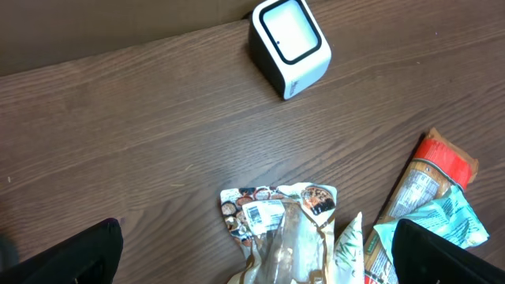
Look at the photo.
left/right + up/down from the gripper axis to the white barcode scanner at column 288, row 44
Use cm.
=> right 5; up 4
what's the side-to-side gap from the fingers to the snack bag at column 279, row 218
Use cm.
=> right 3
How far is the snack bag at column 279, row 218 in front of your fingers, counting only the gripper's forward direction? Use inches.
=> 7
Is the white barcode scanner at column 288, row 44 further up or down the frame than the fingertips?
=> up
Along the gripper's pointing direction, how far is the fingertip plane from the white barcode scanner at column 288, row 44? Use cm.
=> 30
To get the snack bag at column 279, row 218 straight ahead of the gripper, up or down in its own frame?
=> down
